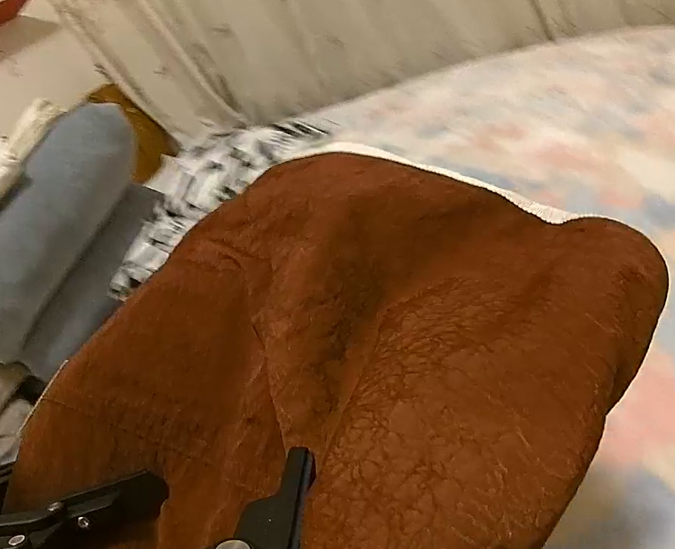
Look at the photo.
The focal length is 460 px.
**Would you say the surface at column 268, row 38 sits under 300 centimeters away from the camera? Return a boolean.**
True

